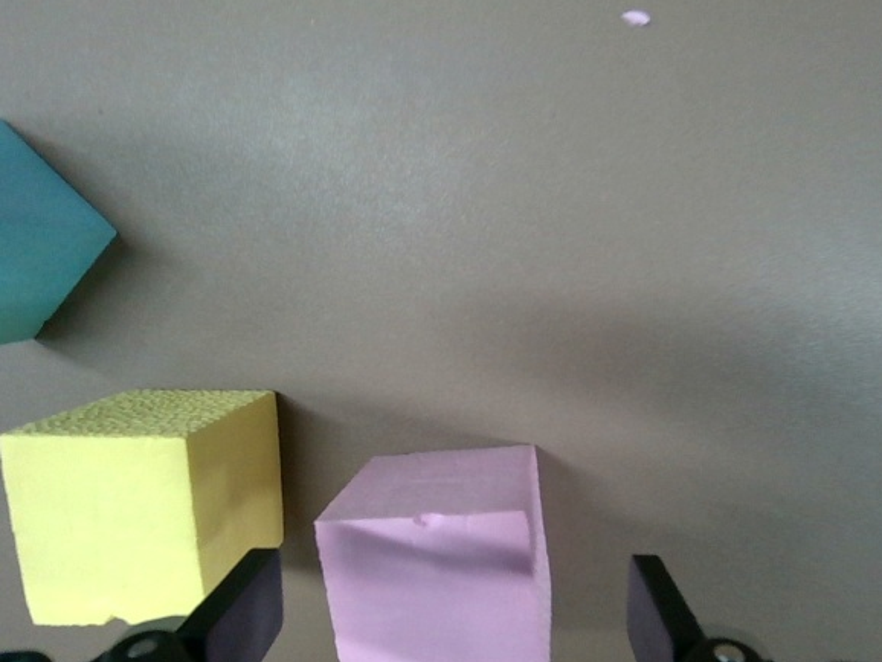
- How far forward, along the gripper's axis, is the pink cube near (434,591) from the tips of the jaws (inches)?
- 0.2 in
